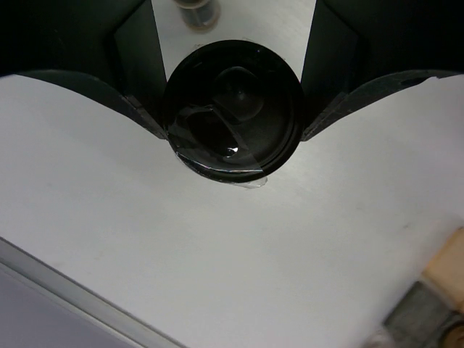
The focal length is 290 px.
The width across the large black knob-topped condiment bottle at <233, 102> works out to 0.059 metres.
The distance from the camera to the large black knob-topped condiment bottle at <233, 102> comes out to 0.116 metres.
